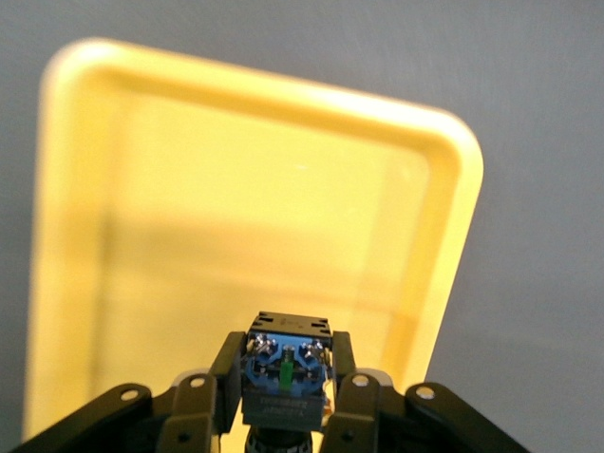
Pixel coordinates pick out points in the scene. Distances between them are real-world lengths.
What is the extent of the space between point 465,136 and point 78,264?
0.266 metres

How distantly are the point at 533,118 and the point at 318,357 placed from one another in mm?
214

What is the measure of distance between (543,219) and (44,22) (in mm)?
356

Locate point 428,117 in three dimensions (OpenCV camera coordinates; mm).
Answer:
(77, -66, 221)

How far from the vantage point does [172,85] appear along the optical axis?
227 mm

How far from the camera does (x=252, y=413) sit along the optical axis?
146 millimetres

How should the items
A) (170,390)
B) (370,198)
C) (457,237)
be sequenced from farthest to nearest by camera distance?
(370,198)
(457,237)
(170,390)

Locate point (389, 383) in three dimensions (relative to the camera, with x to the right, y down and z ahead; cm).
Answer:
(3.0, 5.3, 12.4)

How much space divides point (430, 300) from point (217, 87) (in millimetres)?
189

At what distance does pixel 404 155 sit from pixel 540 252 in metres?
0.121

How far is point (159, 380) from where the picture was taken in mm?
279

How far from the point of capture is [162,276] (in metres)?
0.263

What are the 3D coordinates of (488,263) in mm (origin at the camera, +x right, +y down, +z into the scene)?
(133, 26, 260)

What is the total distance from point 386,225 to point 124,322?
0.666 ft

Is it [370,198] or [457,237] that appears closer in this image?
[457,237]

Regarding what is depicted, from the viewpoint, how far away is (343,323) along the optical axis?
26.8 cm

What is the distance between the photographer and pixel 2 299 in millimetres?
269

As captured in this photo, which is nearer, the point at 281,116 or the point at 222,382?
the point at 222,382

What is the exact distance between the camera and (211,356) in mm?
274

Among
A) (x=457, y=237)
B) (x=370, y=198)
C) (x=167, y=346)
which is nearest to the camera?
(x=457, y=237)

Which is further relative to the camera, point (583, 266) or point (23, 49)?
point (583, 266)

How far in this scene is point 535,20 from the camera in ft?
0.753

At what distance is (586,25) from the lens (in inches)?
9.04
